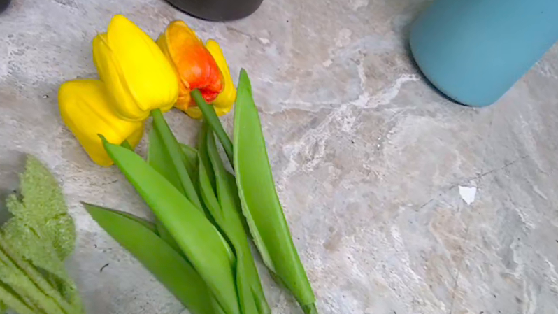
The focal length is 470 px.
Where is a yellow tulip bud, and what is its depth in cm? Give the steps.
Location: (135, 68)
Edges: (100, 79), (163, 53)
Span in the image = √((163 - 100)² + (79 - 53)²) = 68 px
Physical span ≈ 3.2 cm
Depth = focal length × physical span / span in the image = 470 × 3.2 / 68 = 22.1 cm
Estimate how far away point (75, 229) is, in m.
0.23
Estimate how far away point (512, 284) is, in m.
0.34
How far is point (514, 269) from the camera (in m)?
0.34
